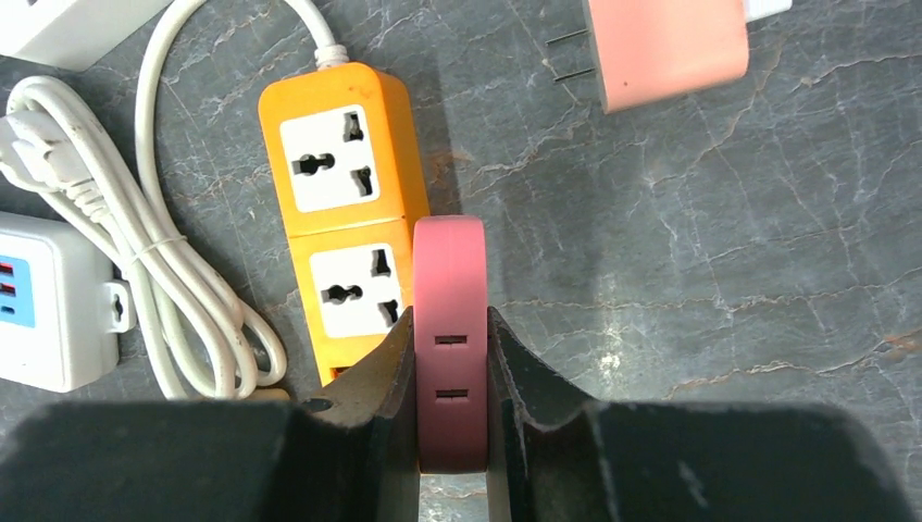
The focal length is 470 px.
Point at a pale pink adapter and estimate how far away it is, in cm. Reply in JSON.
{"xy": [670, 44], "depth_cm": 14.0}
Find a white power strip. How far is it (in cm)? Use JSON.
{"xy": [65, 305], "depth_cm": 21.7}
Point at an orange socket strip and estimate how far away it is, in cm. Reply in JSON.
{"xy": [334, 111], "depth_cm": 16.4}
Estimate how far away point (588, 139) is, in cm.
17.7
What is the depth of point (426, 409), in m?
0.107
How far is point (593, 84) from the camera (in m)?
0.173
